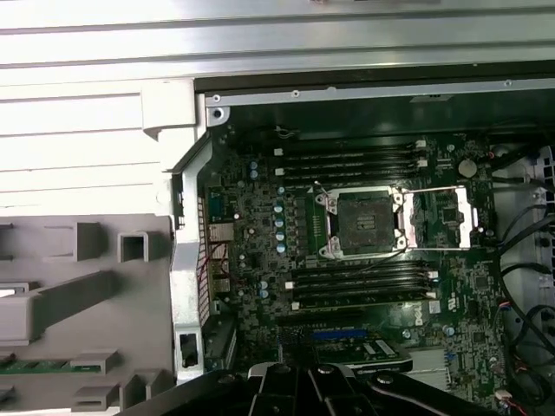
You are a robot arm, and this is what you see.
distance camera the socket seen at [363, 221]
36.3 centimetres
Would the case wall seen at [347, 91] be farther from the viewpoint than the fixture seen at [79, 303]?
nope
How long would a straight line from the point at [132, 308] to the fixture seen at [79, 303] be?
7.2 centimetres
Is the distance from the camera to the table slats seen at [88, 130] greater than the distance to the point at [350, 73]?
yep
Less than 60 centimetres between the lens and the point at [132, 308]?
yep
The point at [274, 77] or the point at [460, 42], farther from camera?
the point at [460, 42]
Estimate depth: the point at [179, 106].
21.3 centimetres
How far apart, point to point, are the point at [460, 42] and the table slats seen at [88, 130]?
44.0 centimetres
